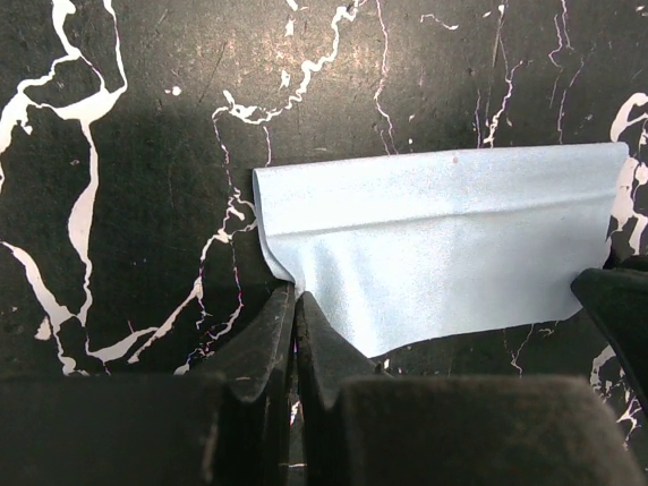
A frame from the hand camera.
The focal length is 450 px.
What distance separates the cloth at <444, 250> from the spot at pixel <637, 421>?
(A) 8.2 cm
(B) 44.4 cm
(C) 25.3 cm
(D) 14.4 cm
(D) 14.4 cm
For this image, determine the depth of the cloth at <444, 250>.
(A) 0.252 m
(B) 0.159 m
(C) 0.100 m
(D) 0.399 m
(B) 0.159 m
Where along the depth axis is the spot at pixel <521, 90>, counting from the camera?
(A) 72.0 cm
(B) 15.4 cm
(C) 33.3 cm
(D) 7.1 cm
(B) 15.4 cm
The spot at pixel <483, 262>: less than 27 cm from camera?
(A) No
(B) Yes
(B) Yes
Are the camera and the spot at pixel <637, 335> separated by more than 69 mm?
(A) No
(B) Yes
(B) Yes
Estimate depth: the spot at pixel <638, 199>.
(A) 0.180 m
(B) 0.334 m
(A) 0.180 m
